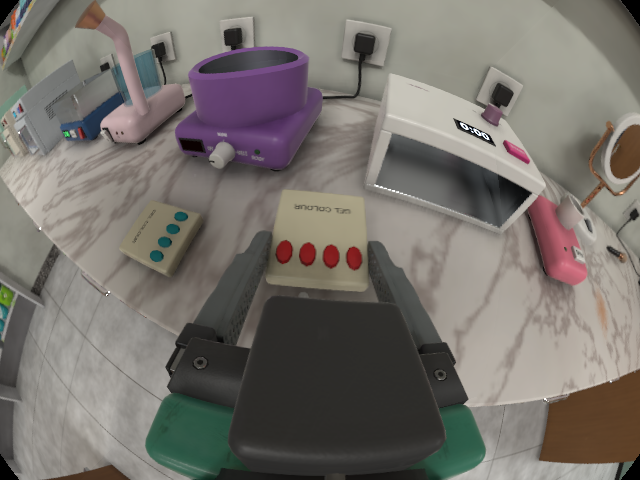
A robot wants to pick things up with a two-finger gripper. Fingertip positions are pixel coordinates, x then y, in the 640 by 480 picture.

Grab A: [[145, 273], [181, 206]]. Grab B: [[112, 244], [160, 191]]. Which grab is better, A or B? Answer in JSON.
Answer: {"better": "A", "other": "misses"}

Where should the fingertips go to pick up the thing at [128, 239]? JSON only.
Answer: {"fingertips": [[141, 273], [180, 205]]}

